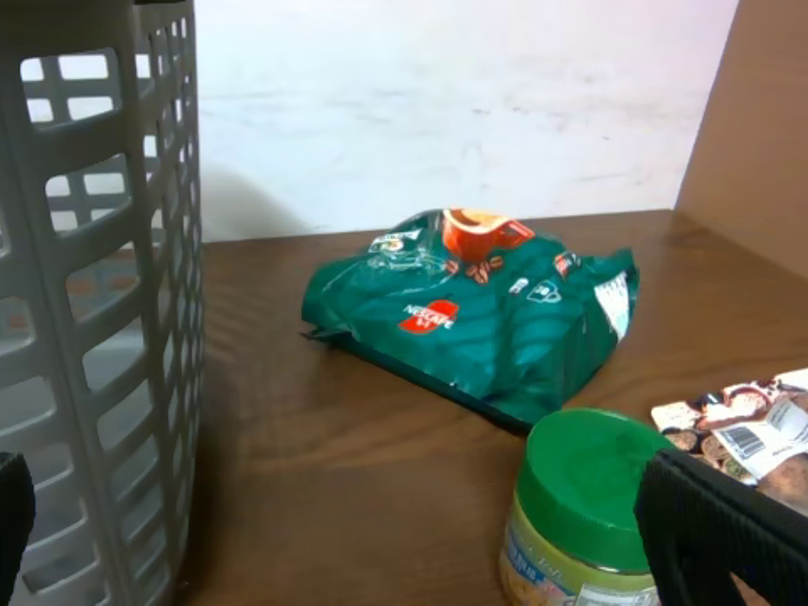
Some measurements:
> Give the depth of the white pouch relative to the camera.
30.3cm
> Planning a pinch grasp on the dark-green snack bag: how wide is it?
12.8cm
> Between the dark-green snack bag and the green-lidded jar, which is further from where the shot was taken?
the dark-green snack bag
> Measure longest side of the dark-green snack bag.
18.9cm
